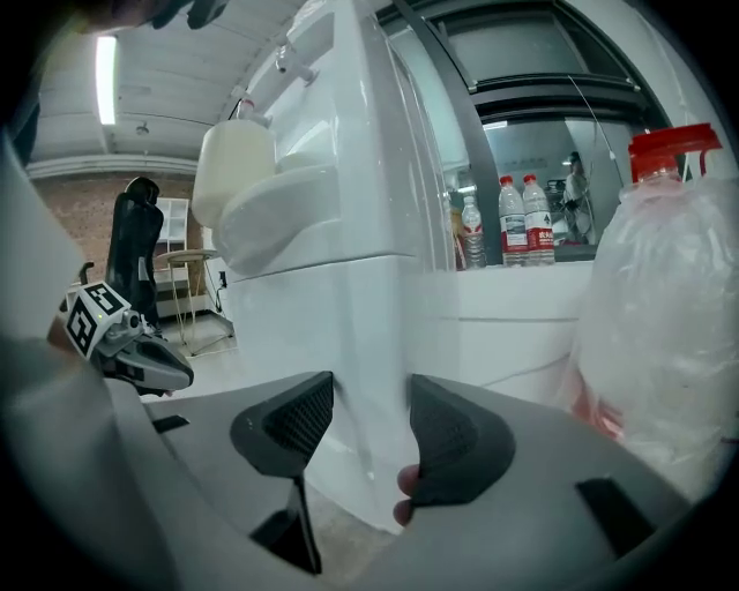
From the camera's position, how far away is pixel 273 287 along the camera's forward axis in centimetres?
13.5

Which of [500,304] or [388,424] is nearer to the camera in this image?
[388,424]

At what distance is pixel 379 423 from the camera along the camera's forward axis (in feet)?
0.34

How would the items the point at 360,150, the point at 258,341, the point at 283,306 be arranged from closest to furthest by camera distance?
the point at 360,150 → the point at 283,306 → the point at 258,341

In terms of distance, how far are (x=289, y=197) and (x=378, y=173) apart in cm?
6.3

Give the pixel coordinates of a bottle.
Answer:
(539, 222)

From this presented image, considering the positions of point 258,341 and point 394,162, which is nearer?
point 394,162

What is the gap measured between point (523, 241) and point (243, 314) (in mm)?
535

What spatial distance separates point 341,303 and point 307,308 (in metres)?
0.03

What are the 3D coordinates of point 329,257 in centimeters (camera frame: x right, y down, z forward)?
(-2.6, -2.0, 10.6)

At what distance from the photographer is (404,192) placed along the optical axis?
0.11 m

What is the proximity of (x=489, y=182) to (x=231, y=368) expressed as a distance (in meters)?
1.30

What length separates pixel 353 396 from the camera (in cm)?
10.9

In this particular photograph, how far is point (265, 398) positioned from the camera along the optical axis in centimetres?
6.5

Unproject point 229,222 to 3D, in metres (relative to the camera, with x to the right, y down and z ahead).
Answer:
(-0.121, -0.057, 0.119)

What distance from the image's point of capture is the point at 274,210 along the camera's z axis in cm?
11.0

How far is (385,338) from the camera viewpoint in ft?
0.33

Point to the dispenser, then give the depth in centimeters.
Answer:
(348, 127), 9.4 centimeters

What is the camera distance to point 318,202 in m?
0.10
